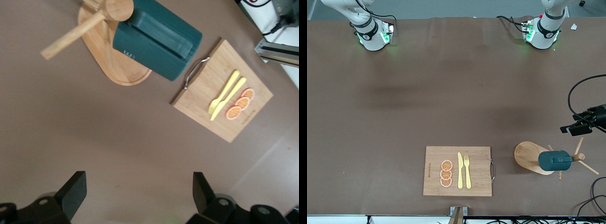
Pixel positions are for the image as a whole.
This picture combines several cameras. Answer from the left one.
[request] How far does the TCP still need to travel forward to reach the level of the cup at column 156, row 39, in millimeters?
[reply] The cup at column 156, row 39: 43 millimeters.
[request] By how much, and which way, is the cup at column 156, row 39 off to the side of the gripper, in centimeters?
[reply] For the cup at column 156, row 39: 1.6 centimeters right.
